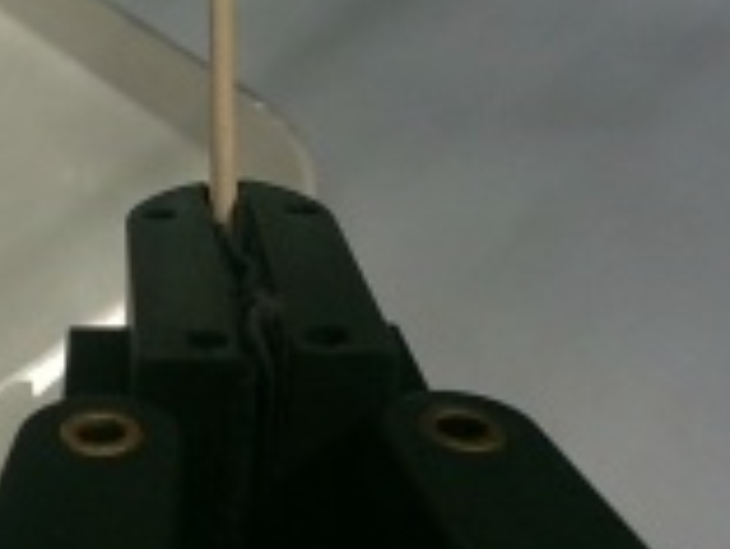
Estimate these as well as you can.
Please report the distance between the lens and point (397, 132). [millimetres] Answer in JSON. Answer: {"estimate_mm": 259}
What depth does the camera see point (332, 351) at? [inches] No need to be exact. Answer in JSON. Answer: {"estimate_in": 3}
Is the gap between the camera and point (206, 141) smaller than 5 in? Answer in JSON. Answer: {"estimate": false}
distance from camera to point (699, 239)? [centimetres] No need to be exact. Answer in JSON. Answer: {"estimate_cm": 26}
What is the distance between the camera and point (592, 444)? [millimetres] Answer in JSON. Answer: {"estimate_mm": 218}
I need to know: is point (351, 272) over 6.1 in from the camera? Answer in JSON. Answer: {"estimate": false}
